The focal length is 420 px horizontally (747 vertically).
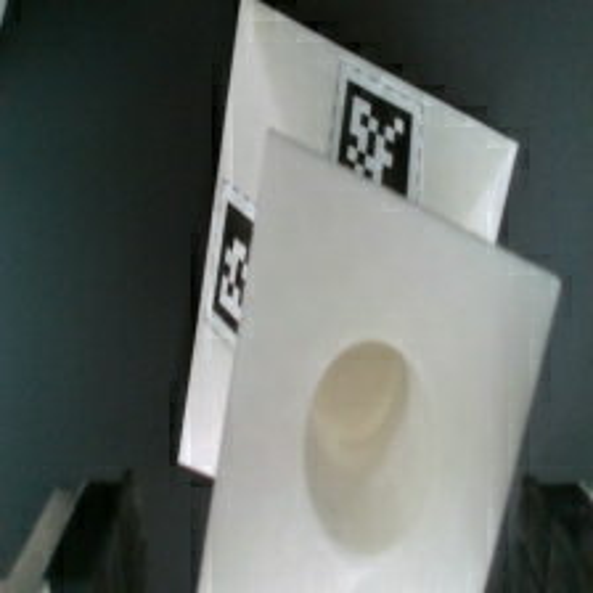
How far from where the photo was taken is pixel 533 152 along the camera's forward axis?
138 millimetres

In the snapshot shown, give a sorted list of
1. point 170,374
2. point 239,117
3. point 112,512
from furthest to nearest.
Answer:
point 170,374 → point 239,117 → point 112,512

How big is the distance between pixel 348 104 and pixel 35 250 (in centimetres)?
10.5

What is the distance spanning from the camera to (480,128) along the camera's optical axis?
0.125 meters

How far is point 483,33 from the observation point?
0.132 metres

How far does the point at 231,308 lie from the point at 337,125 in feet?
0.144

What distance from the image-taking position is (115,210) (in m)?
0.137

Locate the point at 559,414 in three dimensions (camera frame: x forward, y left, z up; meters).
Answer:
(0.151, -0.093, -0.025)

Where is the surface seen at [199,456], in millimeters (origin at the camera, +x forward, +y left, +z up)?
(138, 33, -31)

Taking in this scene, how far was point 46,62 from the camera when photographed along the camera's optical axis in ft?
0.427

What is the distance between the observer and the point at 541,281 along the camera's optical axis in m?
0.078

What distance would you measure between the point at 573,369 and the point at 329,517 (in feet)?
0.361

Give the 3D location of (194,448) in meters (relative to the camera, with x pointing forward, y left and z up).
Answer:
(0.138, 0.035, -0.029)

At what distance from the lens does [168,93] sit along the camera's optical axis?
132 mm

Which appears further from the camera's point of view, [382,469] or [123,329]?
[123,329]

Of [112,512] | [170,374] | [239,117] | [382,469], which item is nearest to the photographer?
[112,512]

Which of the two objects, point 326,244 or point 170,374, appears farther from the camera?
point 170,374

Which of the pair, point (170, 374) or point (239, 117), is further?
point (170, 374)

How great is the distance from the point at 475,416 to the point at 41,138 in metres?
0.134

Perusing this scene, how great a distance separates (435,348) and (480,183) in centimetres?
6.0

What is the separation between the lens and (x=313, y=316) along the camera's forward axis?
3.07 inches

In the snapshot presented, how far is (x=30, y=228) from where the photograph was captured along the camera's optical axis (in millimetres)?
137

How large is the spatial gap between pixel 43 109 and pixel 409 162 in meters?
0.114
